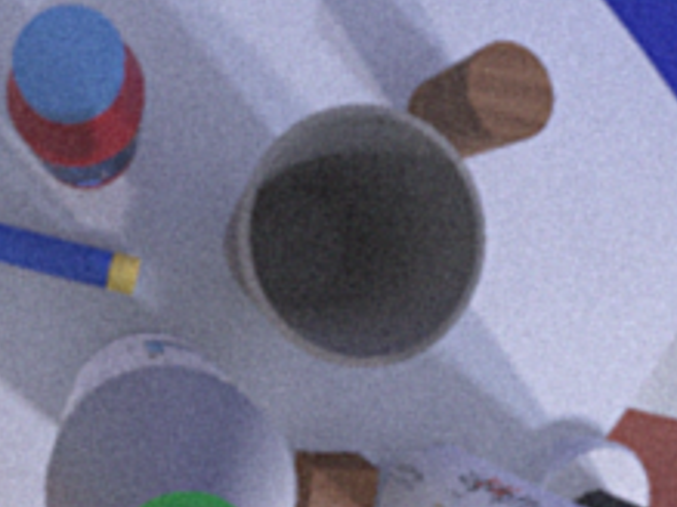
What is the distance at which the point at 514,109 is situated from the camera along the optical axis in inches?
10.47

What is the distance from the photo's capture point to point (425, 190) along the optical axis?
0.23 m

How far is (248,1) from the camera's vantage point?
293 millimetres

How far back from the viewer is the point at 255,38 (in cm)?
29.4

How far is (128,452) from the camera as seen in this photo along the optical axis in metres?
0.14

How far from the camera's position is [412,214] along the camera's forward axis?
0.803 feet
